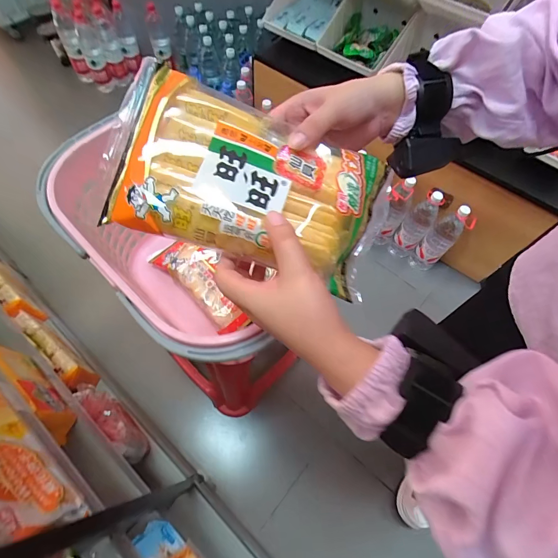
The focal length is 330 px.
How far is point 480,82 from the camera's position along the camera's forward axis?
0.927 feet

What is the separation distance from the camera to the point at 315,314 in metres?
0.218

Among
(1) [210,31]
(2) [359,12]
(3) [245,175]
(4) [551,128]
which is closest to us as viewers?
(3) [245,175]

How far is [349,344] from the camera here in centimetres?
21.2

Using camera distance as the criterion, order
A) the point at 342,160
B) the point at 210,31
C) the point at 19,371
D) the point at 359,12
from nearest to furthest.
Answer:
the point at 342,160 → the point at 19,371 → the point at 359,12 → the point at 210,31

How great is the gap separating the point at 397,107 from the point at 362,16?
1.200 metres

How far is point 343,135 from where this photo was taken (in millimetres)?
297

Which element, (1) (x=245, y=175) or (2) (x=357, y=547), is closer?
(1) (x=245, y=175)

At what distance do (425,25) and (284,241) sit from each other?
1188mm

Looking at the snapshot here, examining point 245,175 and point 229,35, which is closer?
point 245,175

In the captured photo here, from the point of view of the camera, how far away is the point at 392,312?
1.356 m

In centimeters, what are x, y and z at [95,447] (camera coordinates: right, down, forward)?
(-33.0, 30.4, 59.0)

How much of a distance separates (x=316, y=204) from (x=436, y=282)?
1182 millimetres

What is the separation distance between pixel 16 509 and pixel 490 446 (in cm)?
42.2

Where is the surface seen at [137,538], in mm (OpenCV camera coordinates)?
(-216, 398, 502)

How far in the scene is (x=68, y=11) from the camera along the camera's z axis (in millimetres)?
1280

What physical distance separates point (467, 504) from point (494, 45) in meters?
0.326

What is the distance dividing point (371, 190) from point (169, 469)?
813 mm

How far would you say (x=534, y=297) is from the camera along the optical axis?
0.406 m

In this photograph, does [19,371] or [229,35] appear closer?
[19,371]

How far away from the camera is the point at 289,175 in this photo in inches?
10.32

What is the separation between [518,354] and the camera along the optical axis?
220 millimetres

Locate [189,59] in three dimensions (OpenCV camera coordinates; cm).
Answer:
(-40.7, -99.3, 148.5)
